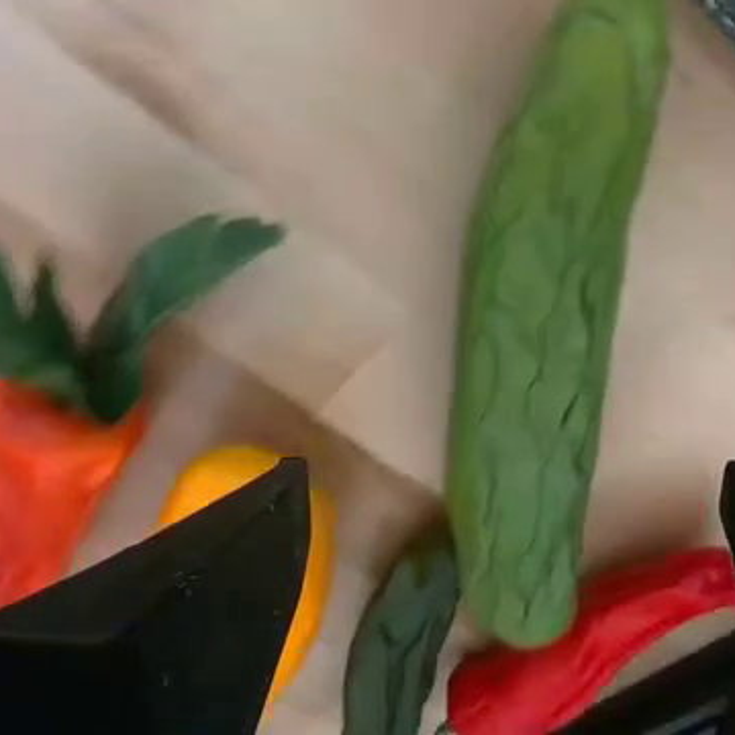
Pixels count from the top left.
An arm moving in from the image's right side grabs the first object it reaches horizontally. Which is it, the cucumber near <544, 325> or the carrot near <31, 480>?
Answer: the cucumber
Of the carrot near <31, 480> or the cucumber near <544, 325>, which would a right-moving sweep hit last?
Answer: the cucumber
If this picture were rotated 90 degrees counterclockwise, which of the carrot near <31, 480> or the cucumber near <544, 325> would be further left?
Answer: the cucumber
